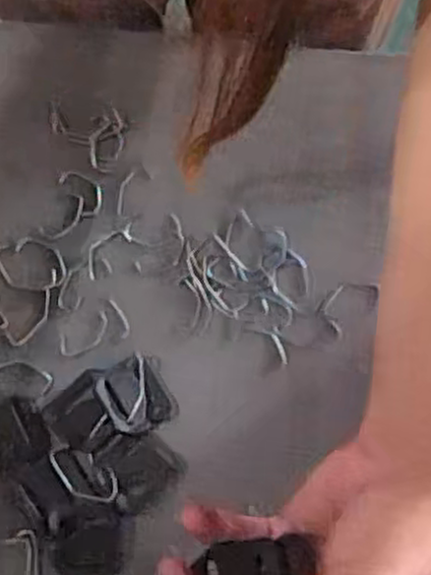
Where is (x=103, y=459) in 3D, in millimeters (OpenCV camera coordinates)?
(-57, 88, 378)

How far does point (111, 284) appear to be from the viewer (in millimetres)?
418

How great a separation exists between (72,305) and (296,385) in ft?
0.427

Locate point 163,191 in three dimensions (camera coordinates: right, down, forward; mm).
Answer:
(-31, -55, 439)

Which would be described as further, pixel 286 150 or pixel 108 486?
pixel 286 150

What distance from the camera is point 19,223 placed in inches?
16.83

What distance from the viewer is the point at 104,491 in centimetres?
37.3

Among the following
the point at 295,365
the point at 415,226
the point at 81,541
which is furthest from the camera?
the point at 295,365

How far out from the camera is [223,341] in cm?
41.4

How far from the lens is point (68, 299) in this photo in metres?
0.413

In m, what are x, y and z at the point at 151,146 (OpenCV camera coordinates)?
(-0.039, -0.083, 0.448)

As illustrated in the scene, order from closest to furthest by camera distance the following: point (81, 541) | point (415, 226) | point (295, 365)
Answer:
point (415, 226) < point (81, 541) < point (295, 365)

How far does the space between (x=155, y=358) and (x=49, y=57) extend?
0.200 meters

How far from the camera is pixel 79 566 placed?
36.0 cm

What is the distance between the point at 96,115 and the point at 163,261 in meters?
0.101

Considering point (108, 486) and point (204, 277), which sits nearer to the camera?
point (108, 486)

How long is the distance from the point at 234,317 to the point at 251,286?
2.1 cm

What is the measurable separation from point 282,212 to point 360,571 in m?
0.232

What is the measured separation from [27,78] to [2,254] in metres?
0.114

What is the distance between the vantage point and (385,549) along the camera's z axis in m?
0.255

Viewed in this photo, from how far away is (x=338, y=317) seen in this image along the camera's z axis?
1.395 feet

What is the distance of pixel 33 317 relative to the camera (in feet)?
1.336
